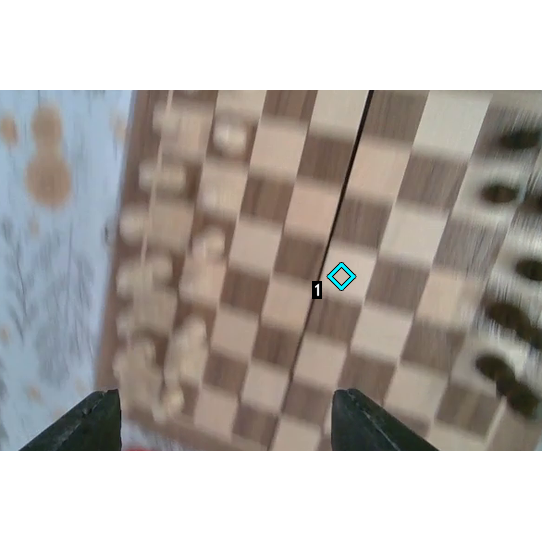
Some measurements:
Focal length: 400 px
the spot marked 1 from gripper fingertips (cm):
16.9
